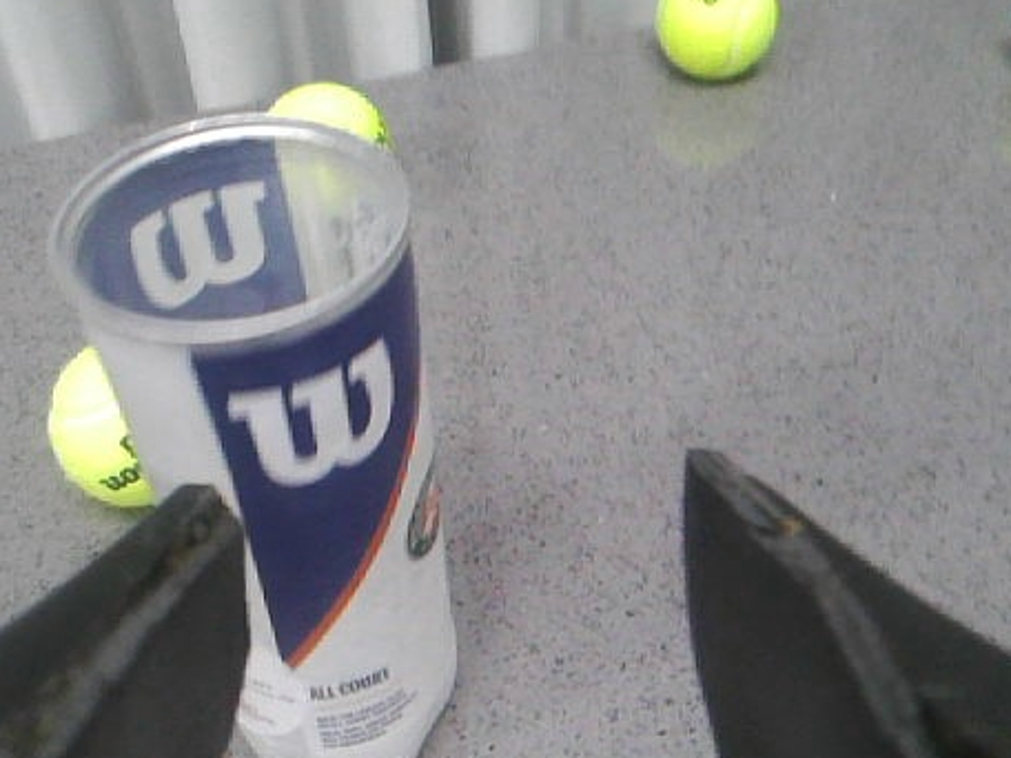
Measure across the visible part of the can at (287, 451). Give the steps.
Actual size ≈ 6.7 cm
Opposite edges: (144, 466), (432, 436)
Size in the image = sqrt((432 - 144)^2 + (466 - 436)^2) = 290 px
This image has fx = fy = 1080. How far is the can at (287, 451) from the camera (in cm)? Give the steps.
Depth = focal length * actual size / size in the image = 1080 * 6.7 / 290 = 25.0 cm
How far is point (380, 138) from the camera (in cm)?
54.5
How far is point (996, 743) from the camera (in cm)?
6.8
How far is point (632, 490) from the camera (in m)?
0.426
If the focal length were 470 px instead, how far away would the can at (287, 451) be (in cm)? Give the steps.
Depth = focal length * actual size / size in the image = 470 * 6.7 / 290 = 10.9 cm
